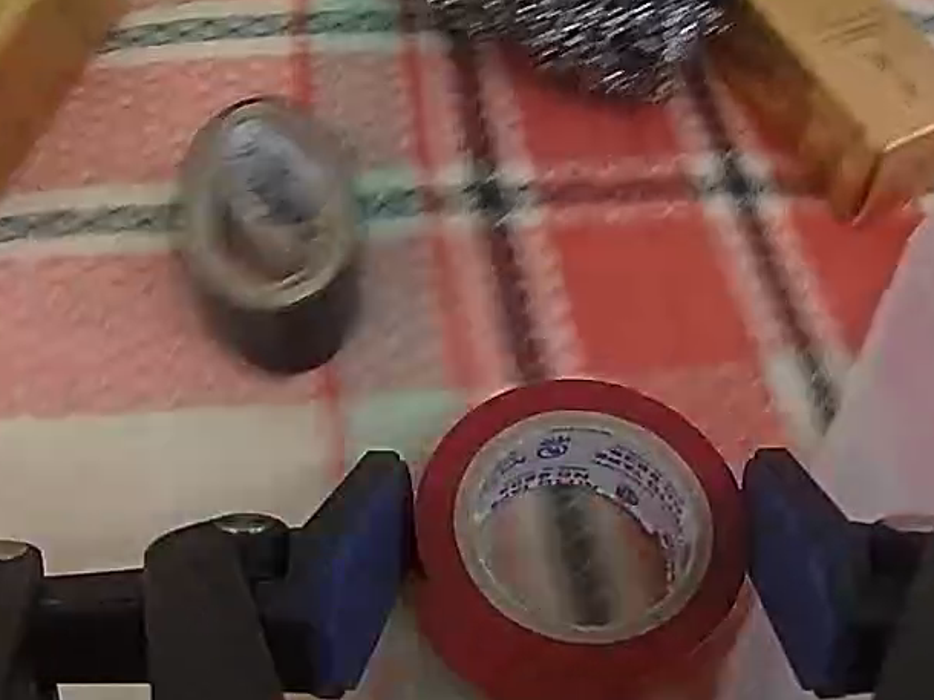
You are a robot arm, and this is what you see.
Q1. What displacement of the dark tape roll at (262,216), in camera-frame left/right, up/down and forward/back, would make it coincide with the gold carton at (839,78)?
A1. right: 0.103 meters, up: 0.027 meters and forward: 0.040 meters

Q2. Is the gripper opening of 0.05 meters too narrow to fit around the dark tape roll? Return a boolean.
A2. false

